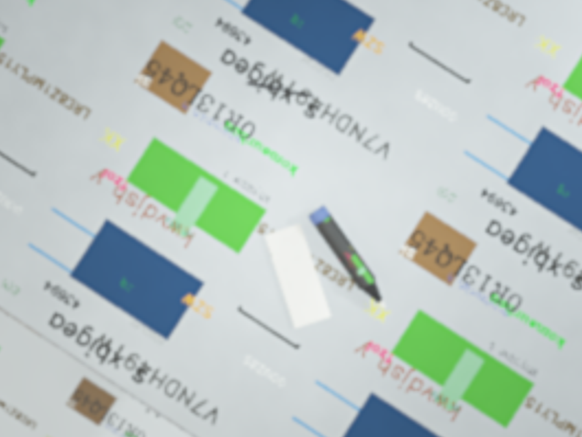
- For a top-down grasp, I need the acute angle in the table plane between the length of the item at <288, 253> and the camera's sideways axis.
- ~72°
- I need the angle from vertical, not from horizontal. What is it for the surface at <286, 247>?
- ~90°
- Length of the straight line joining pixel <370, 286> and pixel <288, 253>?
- ~2.7 inches
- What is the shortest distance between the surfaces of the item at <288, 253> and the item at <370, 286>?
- ~0.3 inches
